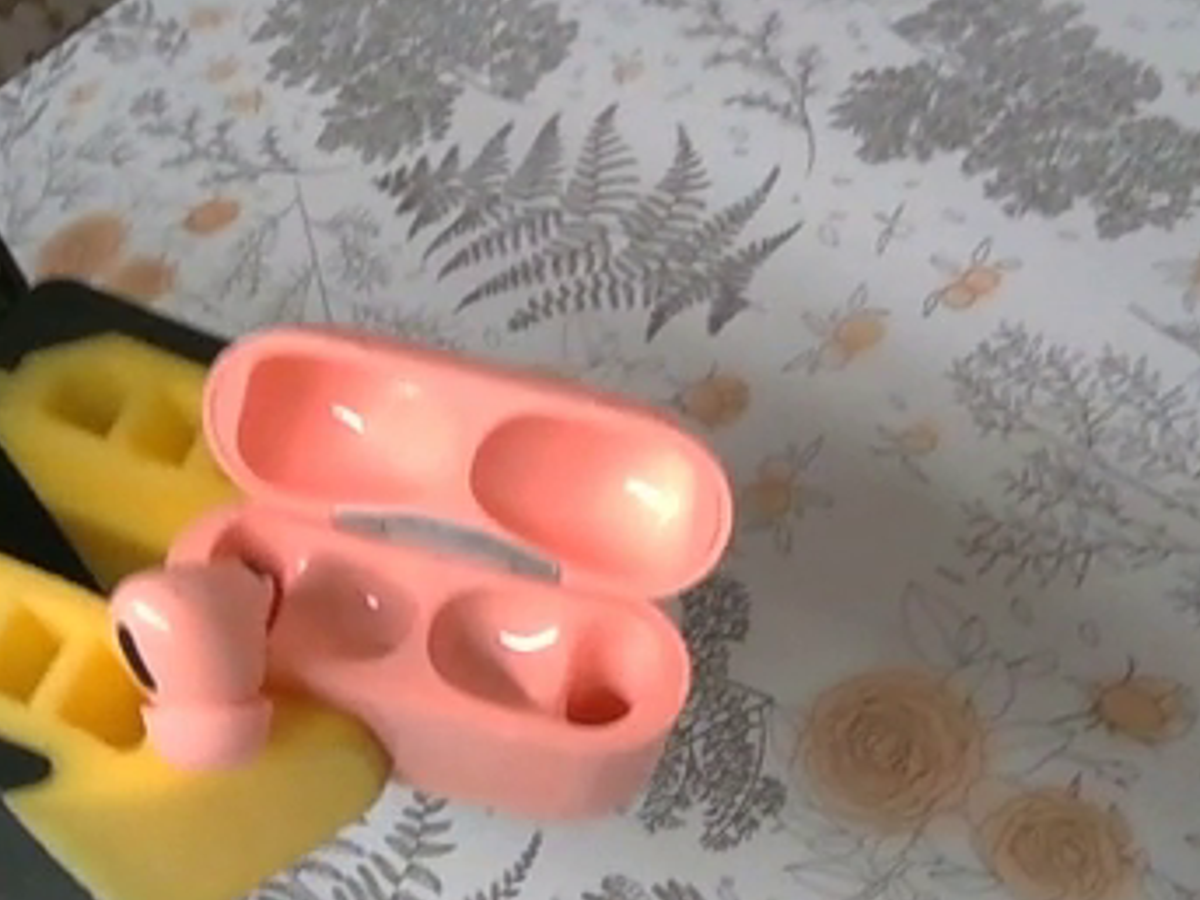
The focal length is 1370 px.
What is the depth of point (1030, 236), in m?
0.389
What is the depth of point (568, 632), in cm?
15.6
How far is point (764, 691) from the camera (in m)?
0.330
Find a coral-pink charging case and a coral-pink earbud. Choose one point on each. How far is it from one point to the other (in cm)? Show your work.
Coral-pink charging case: pixel (519, 691), depth ≈ 15.6 cm
Coral-pink earbud: pixel (190, 625), depth ≈ 13.7 cm
Gap across the image ≈ 3.4 cm
Depth gap = 15.6 − 13.7 = 1.9 cm
Distance = √(gap across the image² + depth gap²) = √(3.4² + 1.9²) = 3.9 cm
